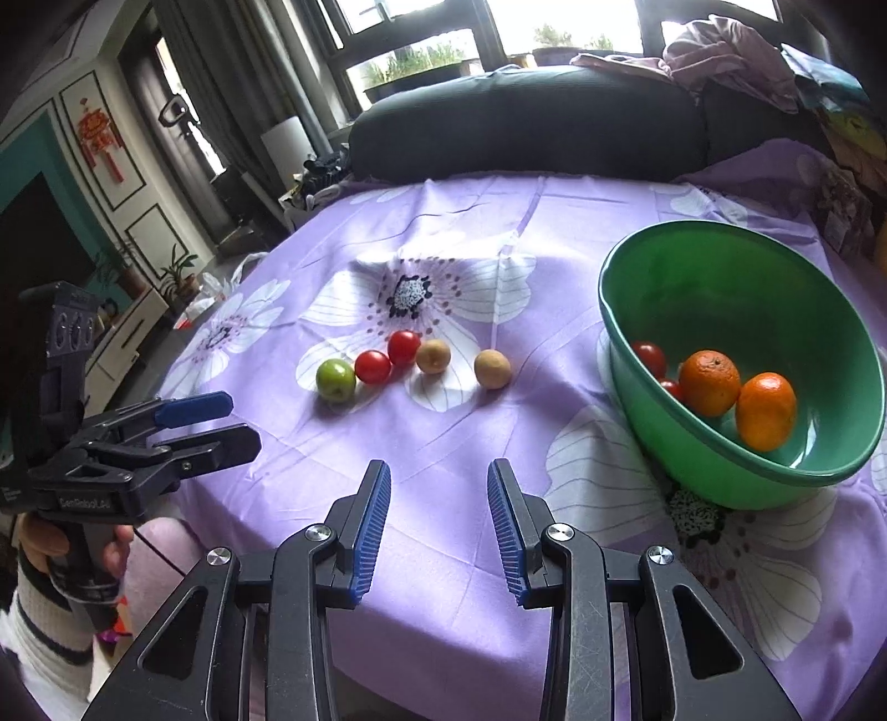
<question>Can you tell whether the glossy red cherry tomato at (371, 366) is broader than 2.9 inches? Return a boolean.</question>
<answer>False</answer>
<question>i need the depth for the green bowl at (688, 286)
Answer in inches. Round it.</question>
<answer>8 inches or so.</answer>
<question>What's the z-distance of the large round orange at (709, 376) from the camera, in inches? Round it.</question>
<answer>Depth: 6 inches.</answer>
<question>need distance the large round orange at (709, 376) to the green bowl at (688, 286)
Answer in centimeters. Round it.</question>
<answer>I'd say 10 centimeters.</answer>
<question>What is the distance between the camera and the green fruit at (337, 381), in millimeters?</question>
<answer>Approximately 252 millimeters.</answer>
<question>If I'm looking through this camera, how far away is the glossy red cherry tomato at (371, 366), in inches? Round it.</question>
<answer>I'd estimate 10 inches.</answer>
